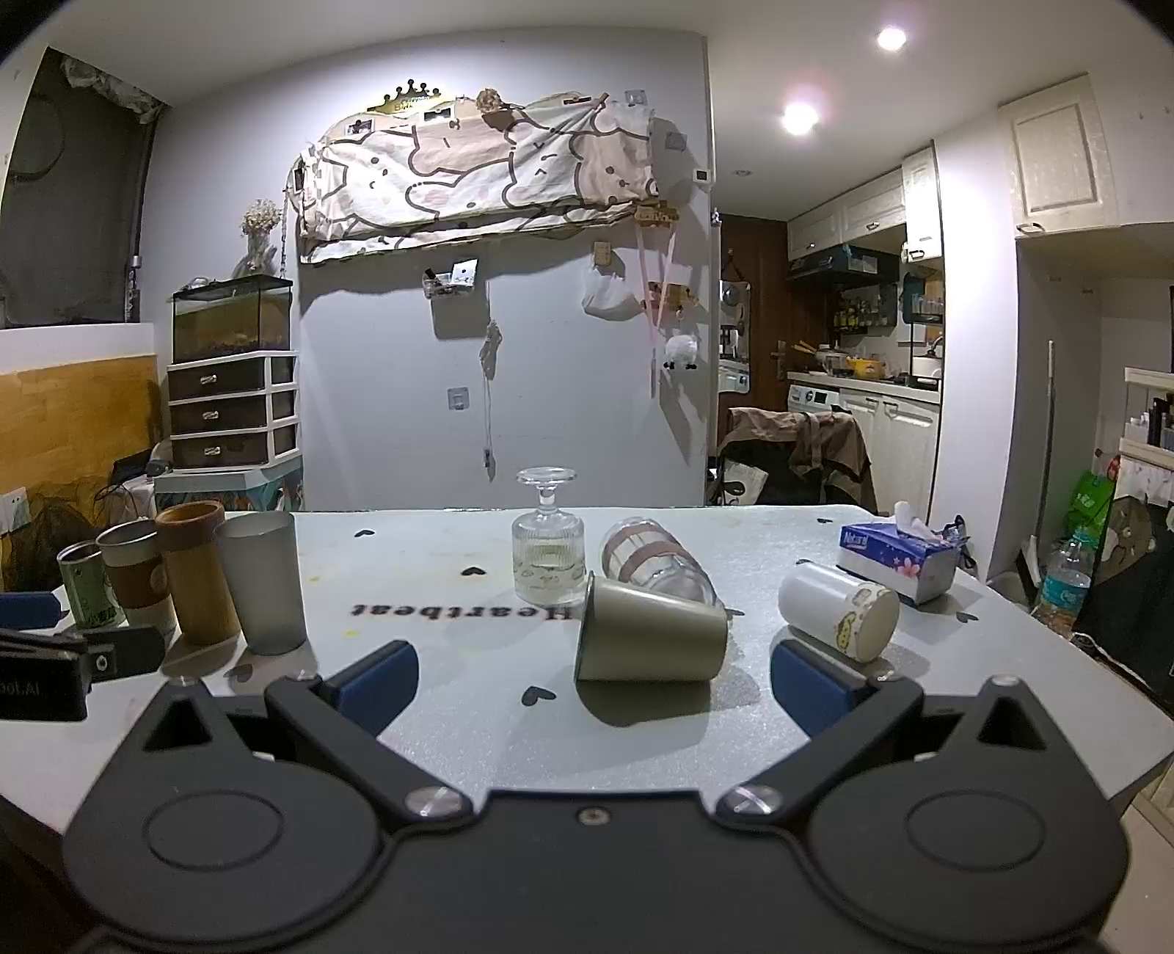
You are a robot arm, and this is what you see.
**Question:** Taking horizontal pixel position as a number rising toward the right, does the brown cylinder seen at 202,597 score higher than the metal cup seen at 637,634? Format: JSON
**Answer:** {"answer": "no"}

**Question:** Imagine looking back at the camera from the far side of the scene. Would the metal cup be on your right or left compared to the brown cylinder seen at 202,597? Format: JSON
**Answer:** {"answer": "left"}

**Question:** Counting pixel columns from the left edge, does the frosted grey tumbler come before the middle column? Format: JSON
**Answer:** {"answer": "yes"}

